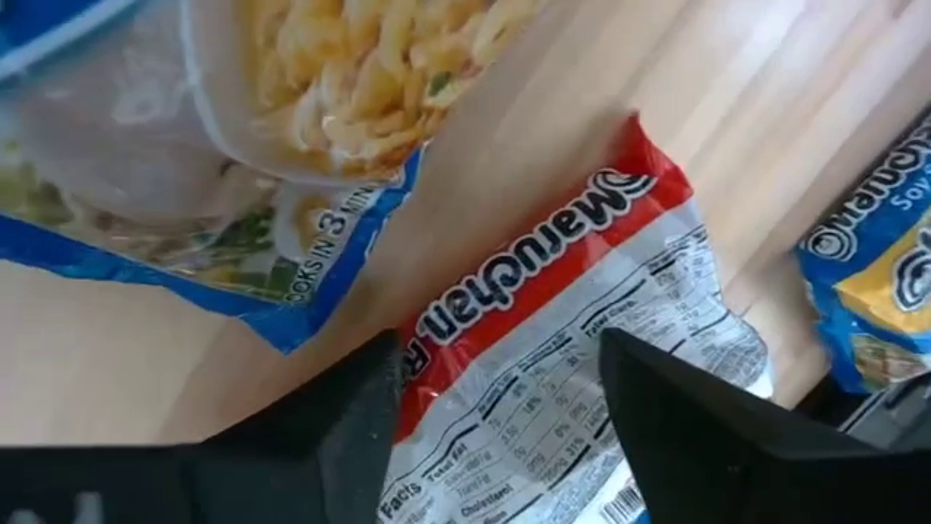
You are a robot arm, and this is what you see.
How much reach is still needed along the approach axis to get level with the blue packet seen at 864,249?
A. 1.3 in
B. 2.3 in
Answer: B. 2.3 in
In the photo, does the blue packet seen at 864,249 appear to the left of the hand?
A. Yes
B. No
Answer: B. No
